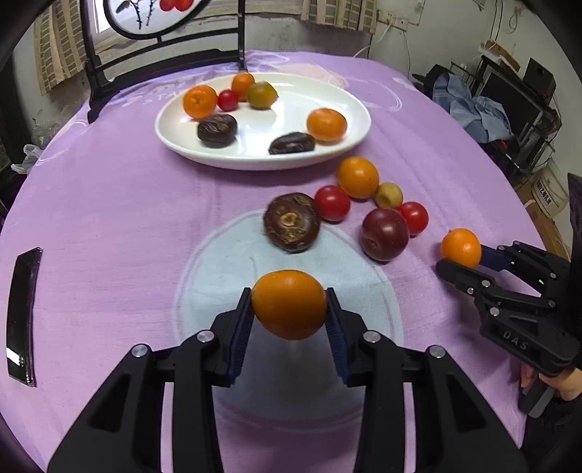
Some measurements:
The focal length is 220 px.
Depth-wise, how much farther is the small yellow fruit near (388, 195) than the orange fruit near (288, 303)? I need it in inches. 3.0 inches.
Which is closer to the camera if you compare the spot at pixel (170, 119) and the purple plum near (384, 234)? the purple plum near (384, 234)
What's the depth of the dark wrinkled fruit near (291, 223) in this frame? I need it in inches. 6.0 inches, roughly.
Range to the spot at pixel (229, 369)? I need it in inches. Estimated at 2.6 inches.
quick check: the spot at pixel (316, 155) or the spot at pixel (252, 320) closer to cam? The spot at pixel (252, 320) is nearer the lens.
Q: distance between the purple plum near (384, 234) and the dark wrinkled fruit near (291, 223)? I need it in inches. Roughly 2.5 inches in a straight line.
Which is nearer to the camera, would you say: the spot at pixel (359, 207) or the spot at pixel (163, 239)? Closer: the spot at pixel (163, 239)
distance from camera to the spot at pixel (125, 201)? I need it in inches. It's 6.9 inches away.
